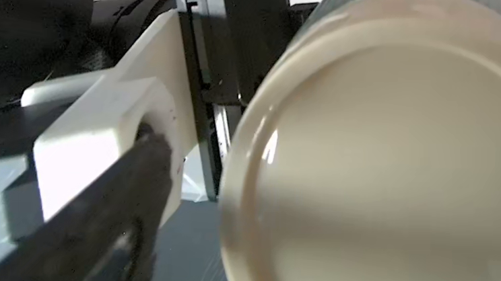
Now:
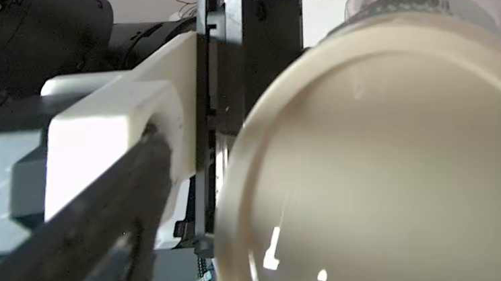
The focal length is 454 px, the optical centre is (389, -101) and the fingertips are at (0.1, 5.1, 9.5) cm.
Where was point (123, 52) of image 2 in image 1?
[106, 28]
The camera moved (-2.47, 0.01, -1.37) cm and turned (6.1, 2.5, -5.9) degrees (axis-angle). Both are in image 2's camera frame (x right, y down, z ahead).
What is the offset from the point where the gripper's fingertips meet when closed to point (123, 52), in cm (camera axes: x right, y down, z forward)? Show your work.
In image 1: (106, 28)
Lens distortion: small
Without the rotation = (106, 28) rotated by (-6.1, -2.5, 5.9) degrees = (52, 53)
Disparity in x = 52 - 123 = -71 px
Pixels from centre = 52 - 389 = -337 px
Depth = (focal length * move right - pixels from centre * move ahead) / disparity = (454 * (-2.47) - (-337) * (-1.37)) / (-71) = (-1121.38 - 461.69) / (-71) = -1583.07 / (-71) = 22.3 cm
Right of the camera ≈ -13.1 cm
Down from the camera ≈ 7.0 cm
From the fingertips = (right, down, depth) - fingertips = (-13.1, 7.0, 22.3) - (0.1, 5.1, 9.5) = (-13.2, 1.9, 12.8) cm
Would the fingertips close on that exact spot? no
